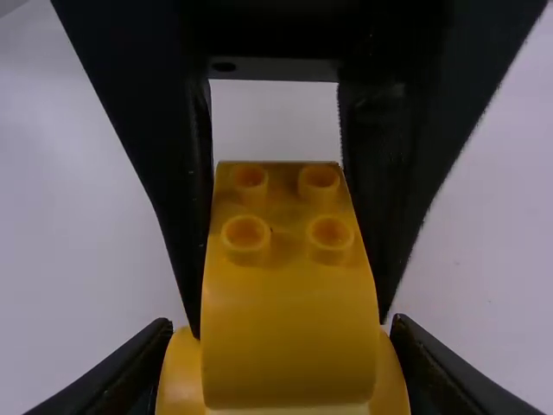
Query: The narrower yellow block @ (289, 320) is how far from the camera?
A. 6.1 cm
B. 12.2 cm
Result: A. 6.1 cm
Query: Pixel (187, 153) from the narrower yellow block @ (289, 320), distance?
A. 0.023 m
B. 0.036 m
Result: B. 0.036 m
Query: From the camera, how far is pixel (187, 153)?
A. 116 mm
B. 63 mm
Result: B. 63 mm
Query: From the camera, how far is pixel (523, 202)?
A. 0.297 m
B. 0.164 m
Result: B. 0.164 m
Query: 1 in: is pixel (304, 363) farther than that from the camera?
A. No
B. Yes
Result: B. Yes
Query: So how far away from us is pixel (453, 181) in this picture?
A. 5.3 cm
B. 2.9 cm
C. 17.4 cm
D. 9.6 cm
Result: C. 17.4 cm
